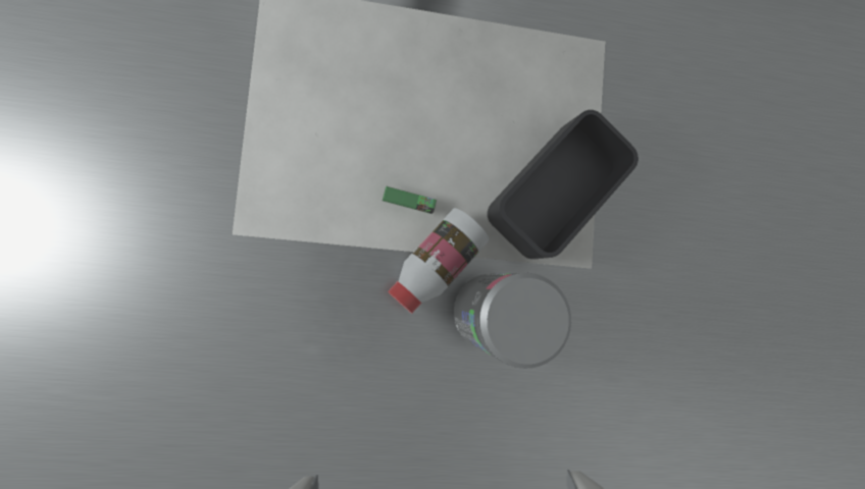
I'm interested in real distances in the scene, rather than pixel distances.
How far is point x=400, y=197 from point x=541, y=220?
0.144 m.
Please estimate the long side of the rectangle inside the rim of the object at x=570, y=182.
0.133 m.
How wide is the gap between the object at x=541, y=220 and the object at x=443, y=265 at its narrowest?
0.020 m.
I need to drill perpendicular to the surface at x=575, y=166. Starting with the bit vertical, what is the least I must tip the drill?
0°.
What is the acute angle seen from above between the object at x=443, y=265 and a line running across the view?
47°.
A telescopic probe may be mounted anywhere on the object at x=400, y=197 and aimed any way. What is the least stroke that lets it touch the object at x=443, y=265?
0.012 m.
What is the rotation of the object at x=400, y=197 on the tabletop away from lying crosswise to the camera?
14°.
